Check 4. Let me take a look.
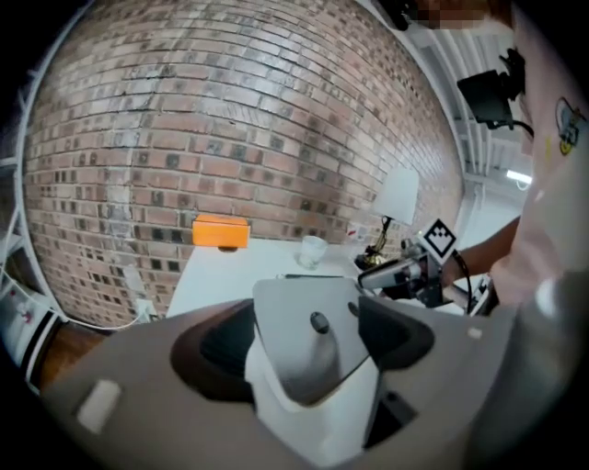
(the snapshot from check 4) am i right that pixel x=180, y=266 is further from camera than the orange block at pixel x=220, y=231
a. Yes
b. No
a. Yes
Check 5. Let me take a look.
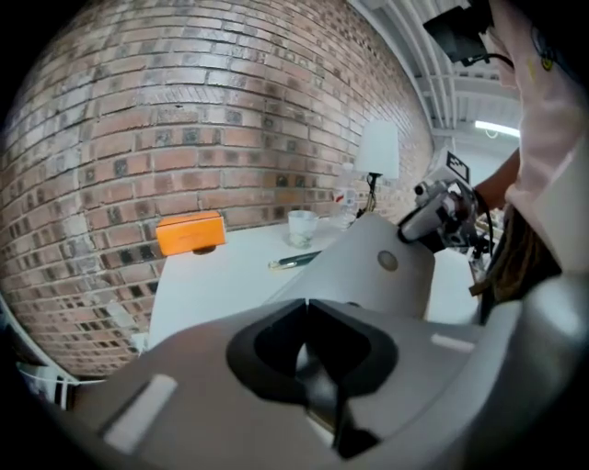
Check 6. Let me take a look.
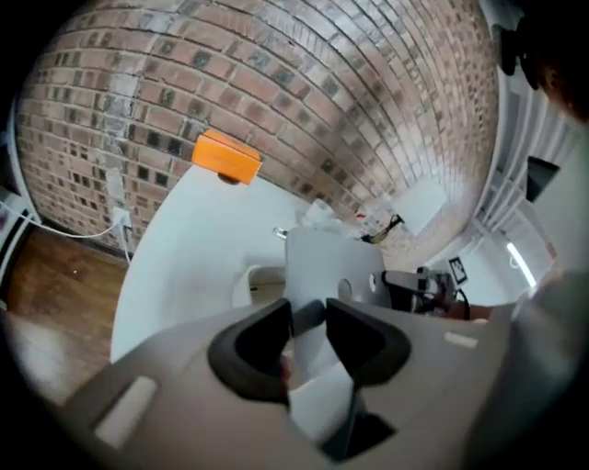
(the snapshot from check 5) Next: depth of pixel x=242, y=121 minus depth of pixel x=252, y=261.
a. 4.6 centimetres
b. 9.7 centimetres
a. 4.6 centimetres
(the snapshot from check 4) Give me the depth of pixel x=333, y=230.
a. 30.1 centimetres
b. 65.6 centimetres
b. 65.6 centimetres
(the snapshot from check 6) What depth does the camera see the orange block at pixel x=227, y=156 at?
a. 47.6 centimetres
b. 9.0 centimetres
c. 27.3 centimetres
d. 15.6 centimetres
c. 27.3 centimetres
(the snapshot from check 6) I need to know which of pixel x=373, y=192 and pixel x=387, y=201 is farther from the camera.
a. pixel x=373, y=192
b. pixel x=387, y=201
a. pixel x=373, y=192
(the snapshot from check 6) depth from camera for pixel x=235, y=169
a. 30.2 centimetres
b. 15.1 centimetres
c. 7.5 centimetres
a. 30.2 centimetres
